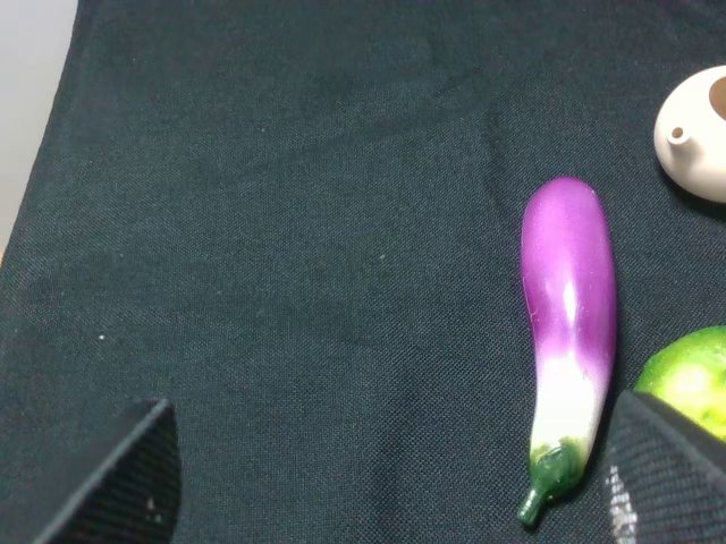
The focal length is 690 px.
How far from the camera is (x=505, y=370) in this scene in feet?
1.249

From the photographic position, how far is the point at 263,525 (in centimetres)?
34.2

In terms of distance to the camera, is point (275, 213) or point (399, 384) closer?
point (399, 384)

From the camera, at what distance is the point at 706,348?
0.328 m

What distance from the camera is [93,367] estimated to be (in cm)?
38.8

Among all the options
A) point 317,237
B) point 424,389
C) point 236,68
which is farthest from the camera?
point 236,68

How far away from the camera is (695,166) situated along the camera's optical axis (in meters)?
0.407

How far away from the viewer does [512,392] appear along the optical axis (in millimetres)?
374

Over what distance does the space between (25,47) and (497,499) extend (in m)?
0.466

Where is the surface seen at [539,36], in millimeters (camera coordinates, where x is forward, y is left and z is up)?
(520, -132, 174)

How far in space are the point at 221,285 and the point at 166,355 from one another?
2.07 inches

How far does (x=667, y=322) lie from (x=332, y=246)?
19.9cm

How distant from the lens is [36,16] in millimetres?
545

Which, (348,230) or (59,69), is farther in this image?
(59,69)

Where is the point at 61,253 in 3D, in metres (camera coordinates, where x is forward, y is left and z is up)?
(0.428, 0.185, 0.009)

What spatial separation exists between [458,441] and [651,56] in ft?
1.067

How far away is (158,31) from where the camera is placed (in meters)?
0.535

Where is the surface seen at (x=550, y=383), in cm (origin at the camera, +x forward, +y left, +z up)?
(35.0, -9.5, -5.8)

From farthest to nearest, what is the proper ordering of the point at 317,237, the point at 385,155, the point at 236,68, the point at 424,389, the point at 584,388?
the point at 236,68 > the point at 385,155 > the point at 317,237 > the point at 424,389 > the point at 584,388

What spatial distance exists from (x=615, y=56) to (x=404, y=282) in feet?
0.809

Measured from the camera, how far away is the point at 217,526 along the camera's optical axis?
34.2 cm

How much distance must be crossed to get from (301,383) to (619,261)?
0.665ft

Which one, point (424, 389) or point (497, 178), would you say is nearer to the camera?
point (424, 389)
